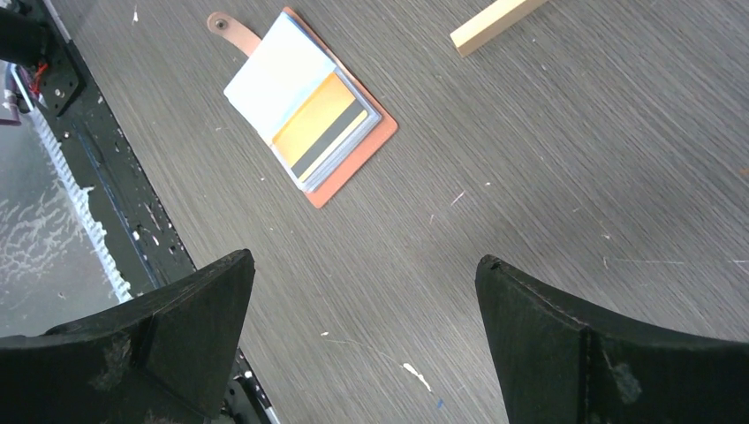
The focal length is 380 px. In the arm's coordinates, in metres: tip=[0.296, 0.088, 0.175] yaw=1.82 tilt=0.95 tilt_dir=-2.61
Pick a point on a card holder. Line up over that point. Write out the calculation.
Card holder: at (309, 110)
Where the gripper would land: (441, 243)
Gap right in the image ≈ -0.111 m
Gap up in the image ≈ 0.114 m
Image right, in the arm's axes = (cos(yaw), sin(yaw)) = (cos(1.82), sin(1.82)) = (-0.247, 0.969)
Image up, in the arm's axes = (-sin(yaw), cos(yaw)) = (-0.969, -0.247)
Move = gap right · image right + gap up · image up = -0.111 · (-0.247, 0.969) + 0.114 · (-0.969, -0.247) = (-0.083, -0.136) m
Goal = tip + move = (0.296, 0.088) + (-0.083, -0.136) = (0.213, -0.048) m
Distance to move = √((-0.083)² + (-0.136)²) = 0.159 m
Already lined up (within 0.02 m)? 0.159 ≥ 0.02, so no
